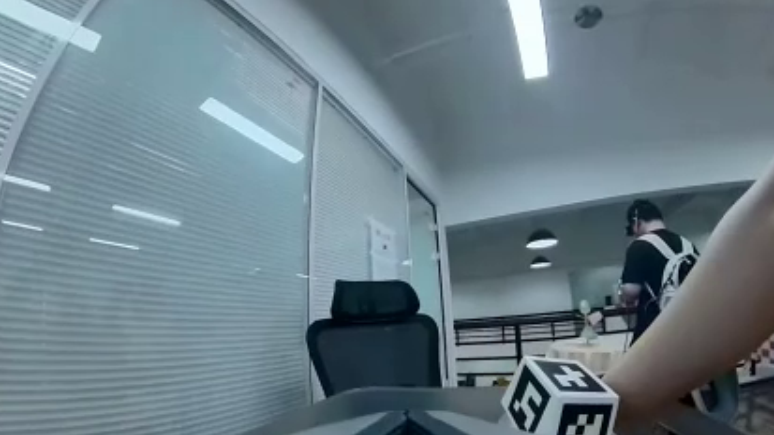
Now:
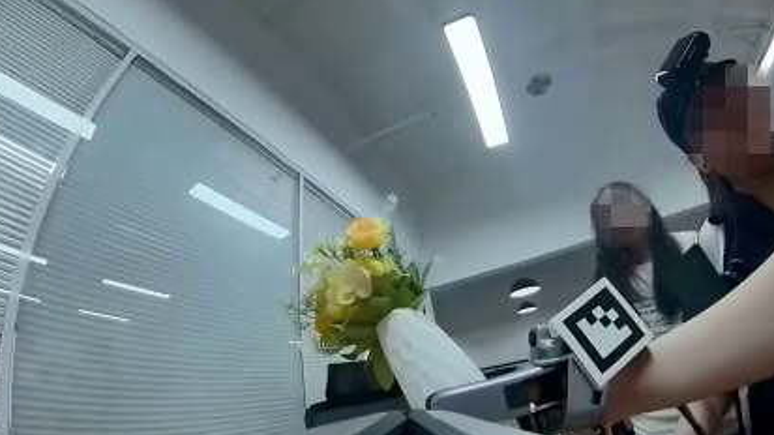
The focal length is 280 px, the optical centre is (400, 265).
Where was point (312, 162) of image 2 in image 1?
[332, 72]
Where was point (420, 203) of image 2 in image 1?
[445, 133]
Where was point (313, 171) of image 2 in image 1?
[334, 82]
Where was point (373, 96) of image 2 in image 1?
[405, 12]
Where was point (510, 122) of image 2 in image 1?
[553, 55]
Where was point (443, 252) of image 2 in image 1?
[464, 190]
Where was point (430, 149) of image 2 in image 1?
[461, 76]
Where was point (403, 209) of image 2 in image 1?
[426, 137]
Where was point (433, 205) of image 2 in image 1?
[460, 138]
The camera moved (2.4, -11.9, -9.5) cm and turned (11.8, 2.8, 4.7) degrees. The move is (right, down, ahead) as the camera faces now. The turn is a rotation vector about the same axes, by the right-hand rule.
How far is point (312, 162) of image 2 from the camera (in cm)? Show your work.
In image 1: (332, 72)
Lens distortion: too large to triangulate
Depth by eye ≈ 183.4 cm
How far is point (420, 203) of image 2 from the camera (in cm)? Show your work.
In image 1: (445, 133)
Lens distortion: too large to triangulate
Depth by eye ≈ 378.5 cm
